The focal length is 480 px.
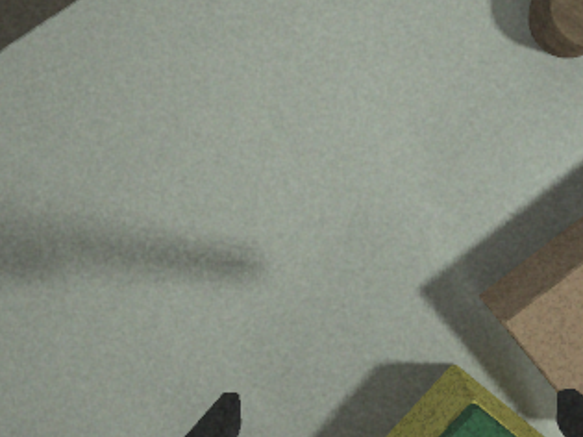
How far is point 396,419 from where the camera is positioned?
8.57 inches

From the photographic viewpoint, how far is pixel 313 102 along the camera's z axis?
0.204 metres

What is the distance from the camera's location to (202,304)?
22.2 cm

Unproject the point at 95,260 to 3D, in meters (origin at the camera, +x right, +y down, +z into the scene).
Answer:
(-0.087, 0.019, 0.226)

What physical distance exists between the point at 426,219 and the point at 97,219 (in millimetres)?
145

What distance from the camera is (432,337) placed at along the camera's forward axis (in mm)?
211

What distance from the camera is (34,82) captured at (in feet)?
0.716

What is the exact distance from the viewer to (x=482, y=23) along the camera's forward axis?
0.626 feet

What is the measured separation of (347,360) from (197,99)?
0.132 metres

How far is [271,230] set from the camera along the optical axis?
0.701 ft

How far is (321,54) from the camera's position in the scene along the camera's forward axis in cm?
20.1

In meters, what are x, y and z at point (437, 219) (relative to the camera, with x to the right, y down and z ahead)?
(0.064, 0.000, 0.203)

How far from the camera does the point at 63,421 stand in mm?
238

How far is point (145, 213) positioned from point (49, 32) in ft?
0.282

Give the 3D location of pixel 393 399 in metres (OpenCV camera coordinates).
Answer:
(0.047, 0.082, 0.217)
